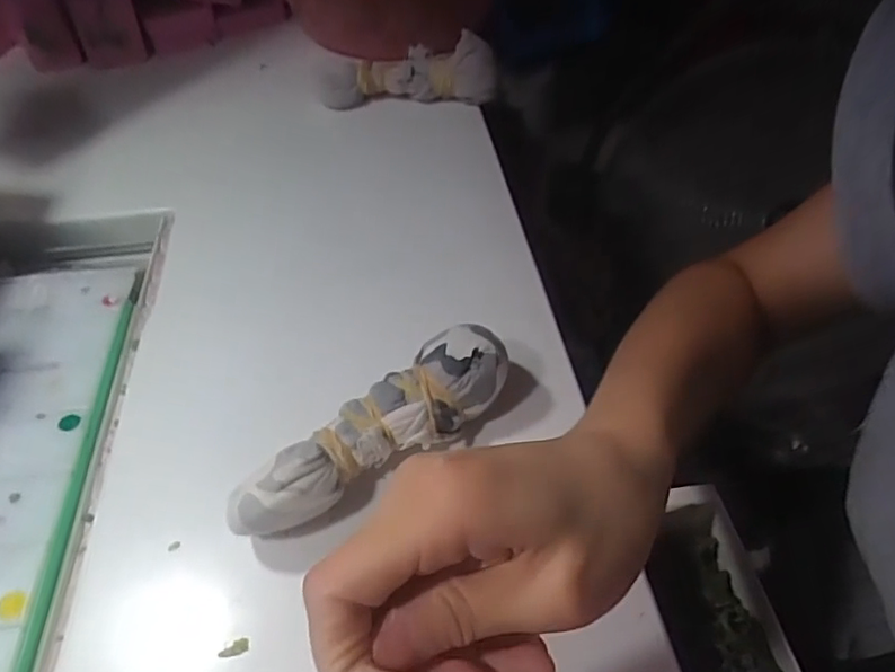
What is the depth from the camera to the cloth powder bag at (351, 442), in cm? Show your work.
Edge pixels: (240, 535), (501, 341)
Actual size across the view ~ 15.9 cm
Size in pixels = sqrt((501 - 240)**2 + (535 - 341)**2) = 325 px
Focal length ~ 640 px
Depth = focal length * actual size / size in pixels = 640 * 15.9 / 325 = 31.3 cm
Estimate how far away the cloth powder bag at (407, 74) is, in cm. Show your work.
Edge pixels: (318, 78), (496, 71)
Actual size across the view ~ 16.0 cm
Size in pixels = sqrt((496 - 318)**2 + (78 - 71)**2) = 178 px
Depth = focal length * actual size / size in pixels = 640 * 16.0 / 178 = 57.5 cm
